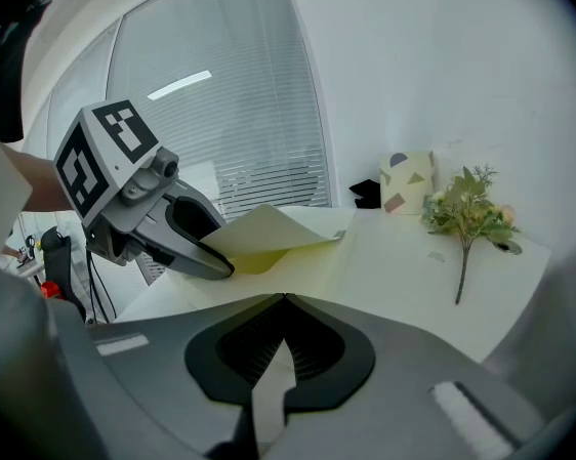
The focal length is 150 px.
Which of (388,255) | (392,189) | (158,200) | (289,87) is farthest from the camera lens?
(289,87)

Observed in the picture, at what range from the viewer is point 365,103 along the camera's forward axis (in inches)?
18.34

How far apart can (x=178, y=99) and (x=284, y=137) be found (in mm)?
507

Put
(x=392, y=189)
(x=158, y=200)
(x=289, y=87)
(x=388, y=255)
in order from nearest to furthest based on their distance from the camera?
(x=158, y=200) < (x=388, y=255) < (x=392, y=189) < (x=289, y=87)

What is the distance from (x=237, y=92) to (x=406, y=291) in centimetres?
78.4

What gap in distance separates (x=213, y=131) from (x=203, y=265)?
0.624 metres

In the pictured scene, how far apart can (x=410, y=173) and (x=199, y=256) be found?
50.0cm

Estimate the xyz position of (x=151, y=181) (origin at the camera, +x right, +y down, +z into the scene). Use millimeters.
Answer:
(-117, -39, 102)

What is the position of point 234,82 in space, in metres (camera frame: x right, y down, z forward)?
(-0.219, -0.594, 0.451)

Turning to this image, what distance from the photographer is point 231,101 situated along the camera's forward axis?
482 millimetres

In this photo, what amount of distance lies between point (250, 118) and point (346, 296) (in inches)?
25.85

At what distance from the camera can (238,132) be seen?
0.528 meters

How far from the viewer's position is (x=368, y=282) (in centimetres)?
20.1

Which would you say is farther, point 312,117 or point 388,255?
point 312,117

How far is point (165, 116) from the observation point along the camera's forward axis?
468 mm

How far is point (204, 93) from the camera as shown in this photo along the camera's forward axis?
45.6cm

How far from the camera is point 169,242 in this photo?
106 mm

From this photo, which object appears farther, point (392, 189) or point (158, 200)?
point (392, 189)

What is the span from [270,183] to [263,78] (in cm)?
44.6

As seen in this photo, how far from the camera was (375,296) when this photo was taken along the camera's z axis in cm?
17.4

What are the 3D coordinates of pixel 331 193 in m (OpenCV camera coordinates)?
(0.173, -0.145, 0.588)

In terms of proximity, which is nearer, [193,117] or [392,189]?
[392,189]

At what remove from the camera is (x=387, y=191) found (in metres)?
0.415
